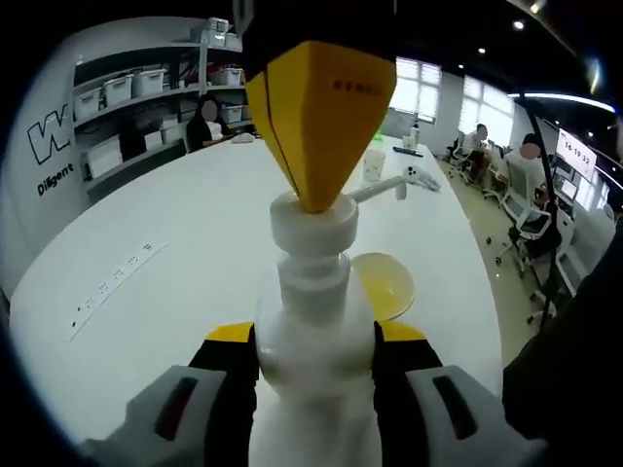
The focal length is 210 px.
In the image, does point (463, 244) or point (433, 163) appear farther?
point (433, 163)

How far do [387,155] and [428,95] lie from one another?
5.10 meters

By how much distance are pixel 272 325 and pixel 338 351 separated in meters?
0.03

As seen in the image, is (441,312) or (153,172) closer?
(441,312)

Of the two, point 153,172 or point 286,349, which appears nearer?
point 286,349

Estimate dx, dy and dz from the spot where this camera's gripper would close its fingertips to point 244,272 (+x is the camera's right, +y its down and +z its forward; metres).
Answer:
(-0.101, 0.005, 0.156)

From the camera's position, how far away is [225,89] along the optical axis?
204.6 centimetres

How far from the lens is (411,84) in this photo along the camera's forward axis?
12.874 feet

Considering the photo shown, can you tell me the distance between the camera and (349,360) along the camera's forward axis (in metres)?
0.08

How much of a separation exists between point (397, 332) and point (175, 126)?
2.78 meters

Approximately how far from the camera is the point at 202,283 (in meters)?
0.26

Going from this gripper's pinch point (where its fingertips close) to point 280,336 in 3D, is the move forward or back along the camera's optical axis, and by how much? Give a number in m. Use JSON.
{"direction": "back", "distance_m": 0.040}

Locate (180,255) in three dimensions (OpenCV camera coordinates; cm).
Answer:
(-23.1, 3.6, 29.4)

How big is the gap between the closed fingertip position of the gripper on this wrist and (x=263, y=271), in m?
0.18

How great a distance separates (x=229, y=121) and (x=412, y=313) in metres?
3.18

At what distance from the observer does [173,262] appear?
28.0cm

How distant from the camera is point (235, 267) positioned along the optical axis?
28.7 centimetres

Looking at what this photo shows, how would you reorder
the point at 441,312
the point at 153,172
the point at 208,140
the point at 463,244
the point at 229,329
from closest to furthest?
the point at 229,329, the point at 441,312, the point at 463,244, the point at 153,172, the point at 208,140

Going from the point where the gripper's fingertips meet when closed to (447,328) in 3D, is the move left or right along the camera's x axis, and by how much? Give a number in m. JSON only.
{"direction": "right", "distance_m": 0.174}

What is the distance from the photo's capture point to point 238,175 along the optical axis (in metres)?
0.59

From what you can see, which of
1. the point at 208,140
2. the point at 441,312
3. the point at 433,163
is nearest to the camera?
the point at 441,312

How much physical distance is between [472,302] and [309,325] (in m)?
0.30

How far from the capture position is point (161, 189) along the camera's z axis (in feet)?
1.71

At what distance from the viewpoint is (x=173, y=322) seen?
0.20 metres

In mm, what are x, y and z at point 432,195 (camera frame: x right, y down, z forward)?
(352, -118, 547)

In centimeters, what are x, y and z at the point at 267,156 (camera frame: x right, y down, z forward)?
(-19.8, -31.2, 76.8)

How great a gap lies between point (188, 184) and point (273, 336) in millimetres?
626
